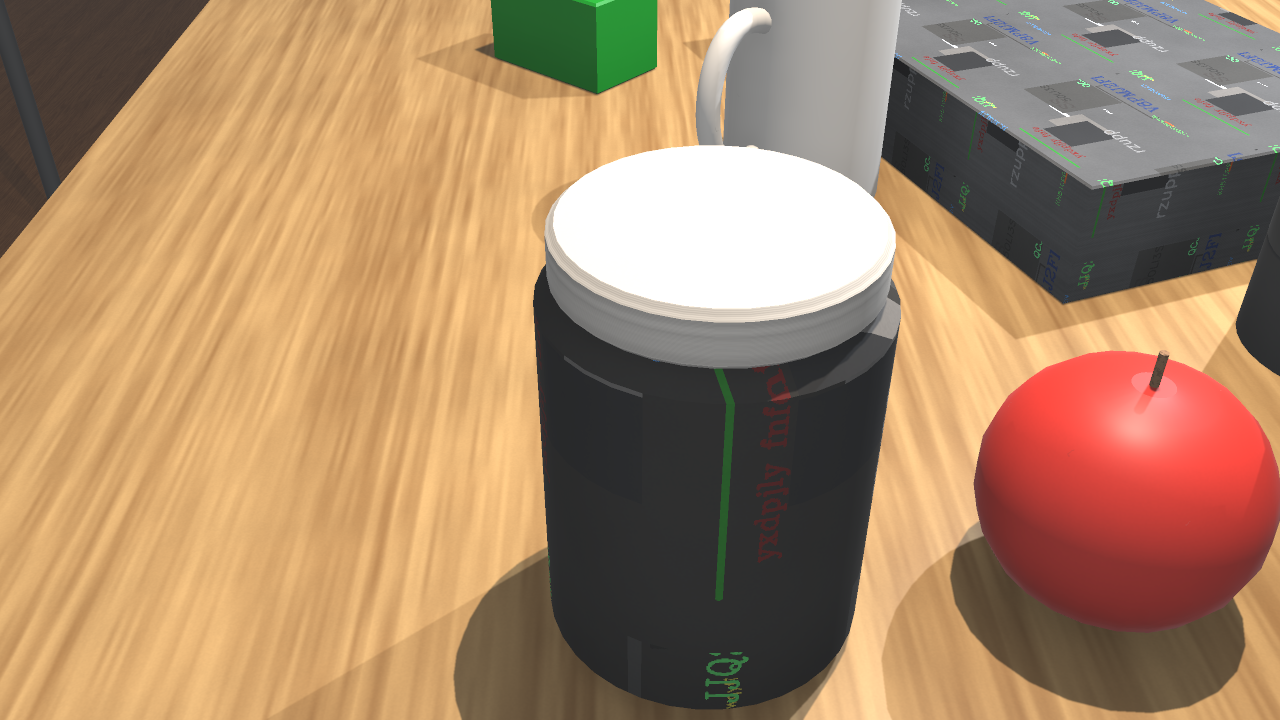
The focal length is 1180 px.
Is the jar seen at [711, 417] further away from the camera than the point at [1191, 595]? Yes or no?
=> no
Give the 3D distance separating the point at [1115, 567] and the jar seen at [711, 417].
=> 0.120 m
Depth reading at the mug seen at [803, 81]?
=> 0.487 m
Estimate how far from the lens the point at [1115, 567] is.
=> 0.294 m
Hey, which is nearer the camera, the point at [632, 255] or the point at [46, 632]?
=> the point at [632, 255]
